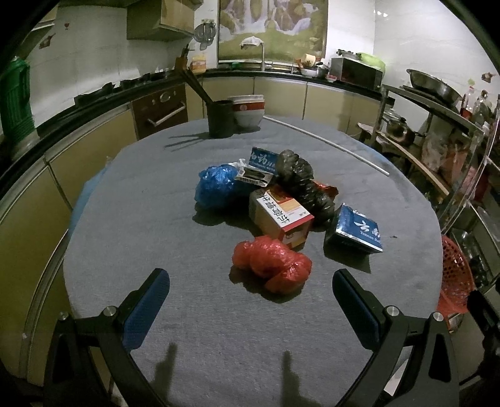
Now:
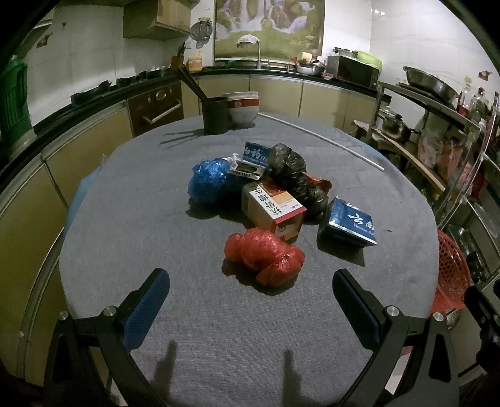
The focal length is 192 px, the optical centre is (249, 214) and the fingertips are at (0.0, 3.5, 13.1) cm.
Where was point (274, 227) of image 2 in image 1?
[282, 235]
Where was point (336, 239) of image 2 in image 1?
[343, 246]
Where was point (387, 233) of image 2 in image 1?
[393, 239]
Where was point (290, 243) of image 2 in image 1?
[297, 250]
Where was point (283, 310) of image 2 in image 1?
[291, 318]
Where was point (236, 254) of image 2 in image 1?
[245, 262]
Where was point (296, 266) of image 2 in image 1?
[304, 274]
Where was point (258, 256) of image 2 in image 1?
[267, 264]
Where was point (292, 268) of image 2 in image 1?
[300, 277]
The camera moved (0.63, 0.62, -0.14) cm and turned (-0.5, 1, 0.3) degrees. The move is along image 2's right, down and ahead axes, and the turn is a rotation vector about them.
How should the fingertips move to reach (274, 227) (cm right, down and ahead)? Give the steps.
Same point in image 1: (282, 235)
Lens distortion: small
With the camera's turn undone = (282, 235) rotated by (0.5, -1, -0.3) degrees = (279, 233)
Disparity in y = 233 − 227 = 6 px, too small to triangulate
Depth by eye ≈ 21.8 cm
Right of the camera = (x − centre x) × depth ÷ focal length = (274 − 249) × 21.8 ÷ 192 = 2.8 cm
Down from the camera = (y − centre y) × depth ÷ focal length = (227 − 214) × 21.8 ÷ 192 = 1.5 cm
Offset = (right, down, depth) − fingertips = (2.8, 1.5, 21.8) − (0.0, 3.5, 13.1) = (2.8, -2.0, 8.7) cm
Is that point where the fingertips would close? no
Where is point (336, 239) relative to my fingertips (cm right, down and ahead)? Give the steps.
Same point in image 1: (343, 246)
Lens distortion: small
With the camera's turn undone = (343, 246) rotated by (0.5, -1, -0.3) degrees = (339, 244)
Disparity in y = 244 − 239 = 5 px, too small to triangulate
Depth by eye ≈ 24.2 cm
Right of the camera ≈ 12.0 cm
Down from the camera ≈ 3.5 cm
Offset = (right, down, depth) − fingertips = (12.0, 3.5, 24.2) − (0.0, 3.5, 13.1) = (12.0, 0.0, 11.1) cm
Is that point where the fingertips would close? no
